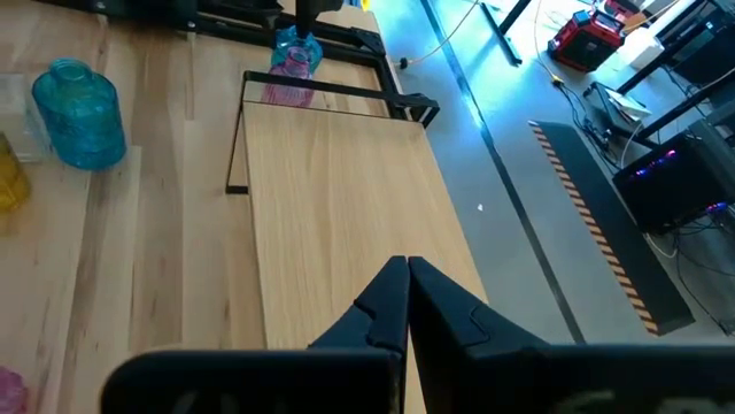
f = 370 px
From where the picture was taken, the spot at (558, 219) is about 212 cm away.
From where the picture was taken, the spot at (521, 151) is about 233 cm away.
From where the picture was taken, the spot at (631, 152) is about 279 cm away.
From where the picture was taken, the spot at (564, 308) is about 177 cm away.
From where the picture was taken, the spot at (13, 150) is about 36 cm away.
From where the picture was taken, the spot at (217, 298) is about 38 cm away.
